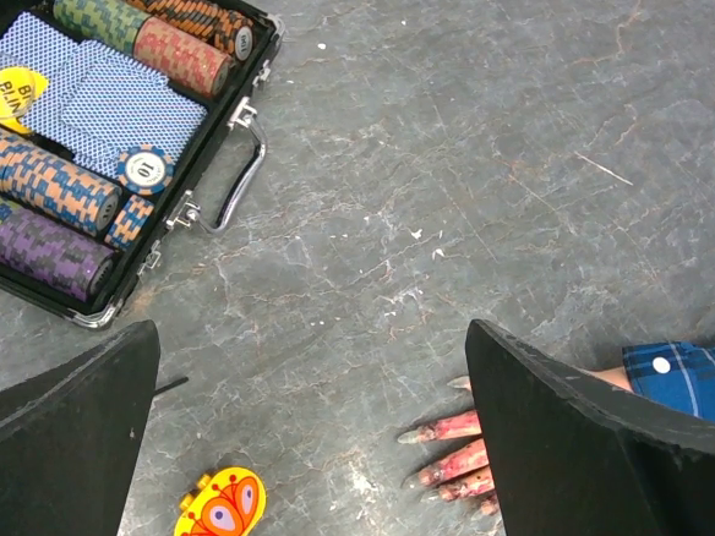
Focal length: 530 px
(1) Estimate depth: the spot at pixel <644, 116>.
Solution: Around 0.600 m
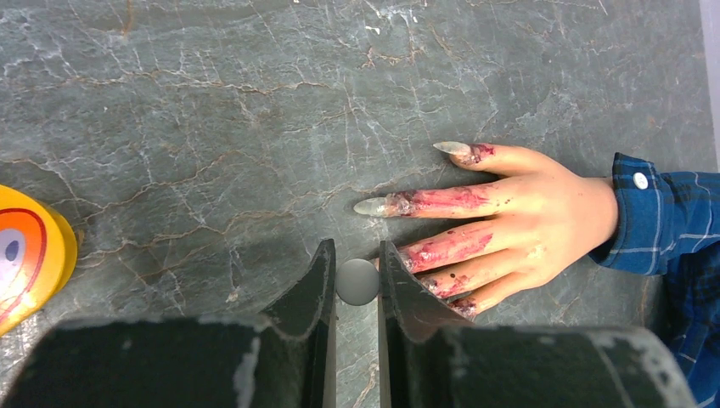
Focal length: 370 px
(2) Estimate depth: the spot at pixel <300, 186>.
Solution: Around 0.166 m
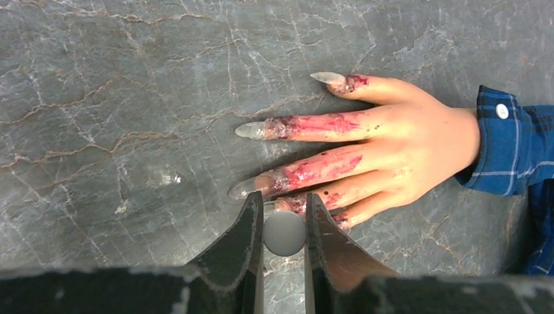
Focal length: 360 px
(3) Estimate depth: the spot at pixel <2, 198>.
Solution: Around 0.139 m
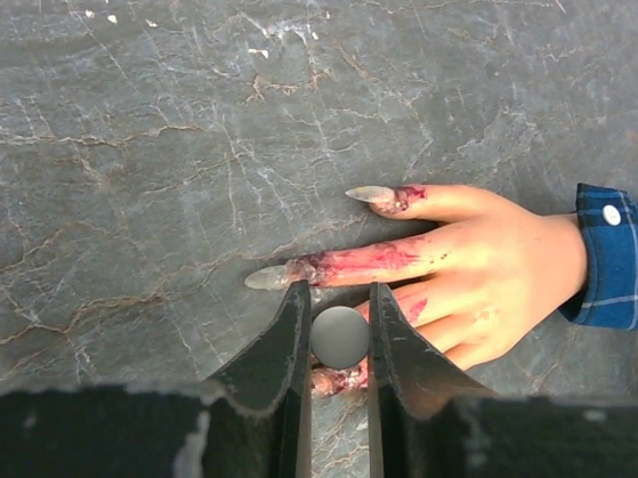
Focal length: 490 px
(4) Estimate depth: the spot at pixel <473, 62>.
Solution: Around 0.301 m
